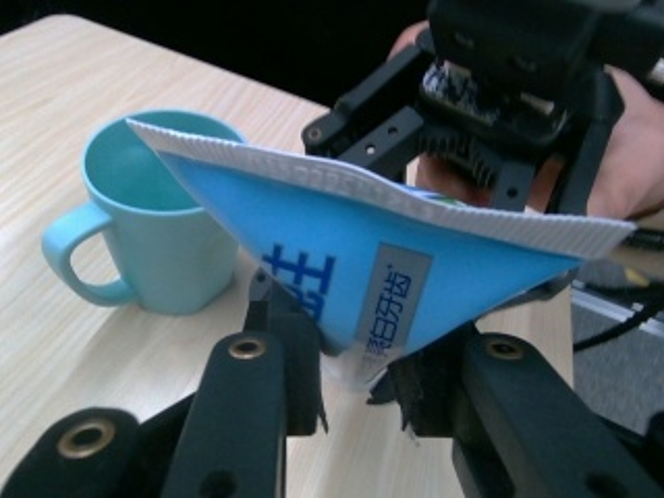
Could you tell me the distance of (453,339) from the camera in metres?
0.084

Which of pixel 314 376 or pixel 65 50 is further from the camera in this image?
pixel 65 50

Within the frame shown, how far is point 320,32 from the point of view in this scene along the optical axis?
2.316ft

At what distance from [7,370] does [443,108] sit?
0.260 metres

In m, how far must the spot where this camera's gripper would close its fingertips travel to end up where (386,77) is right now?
0.093

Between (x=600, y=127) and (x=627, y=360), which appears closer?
(x=600, y=127)

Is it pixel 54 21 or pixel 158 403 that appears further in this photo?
pixel 54 21

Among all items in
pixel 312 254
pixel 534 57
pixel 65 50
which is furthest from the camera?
pixel 65 50

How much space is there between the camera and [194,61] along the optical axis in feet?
1.606

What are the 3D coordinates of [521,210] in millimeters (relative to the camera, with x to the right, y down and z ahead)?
(60, -12, 147)

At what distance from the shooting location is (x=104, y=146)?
9.50 inches

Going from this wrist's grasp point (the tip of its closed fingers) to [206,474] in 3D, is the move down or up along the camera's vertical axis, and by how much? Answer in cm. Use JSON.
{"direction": "down", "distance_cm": 1.7}

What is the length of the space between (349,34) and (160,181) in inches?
20.49

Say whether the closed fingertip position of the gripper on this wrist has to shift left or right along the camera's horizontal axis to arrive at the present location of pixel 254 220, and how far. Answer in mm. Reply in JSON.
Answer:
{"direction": "left", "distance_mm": 17}

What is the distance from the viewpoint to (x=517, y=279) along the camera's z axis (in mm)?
71

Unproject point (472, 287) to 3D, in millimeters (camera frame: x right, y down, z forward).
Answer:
(22, 6, 73)

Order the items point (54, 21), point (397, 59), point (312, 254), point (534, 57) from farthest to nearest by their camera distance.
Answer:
point (54, 21), point (397, 59), point (534, 57), point (312, 254)

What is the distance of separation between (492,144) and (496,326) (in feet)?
0.675

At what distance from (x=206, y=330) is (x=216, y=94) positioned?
10.98 inches

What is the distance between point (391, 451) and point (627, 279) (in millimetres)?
1441

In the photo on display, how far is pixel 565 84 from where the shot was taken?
143 millimetres

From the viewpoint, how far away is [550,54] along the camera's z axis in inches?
5.24

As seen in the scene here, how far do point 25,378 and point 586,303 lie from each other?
4.697 feet

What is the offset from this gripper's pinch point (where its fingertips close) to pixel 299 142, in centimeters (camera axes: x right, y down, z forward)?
(-3.5, -11.0, 31.9)

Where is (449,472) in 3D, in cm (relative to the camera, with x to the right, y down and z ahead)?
(6.6, 12.6, 25.7)

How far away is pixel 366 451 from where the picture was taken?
25.5 centimetres

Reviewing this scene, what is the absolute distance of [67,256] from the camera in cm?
20.1
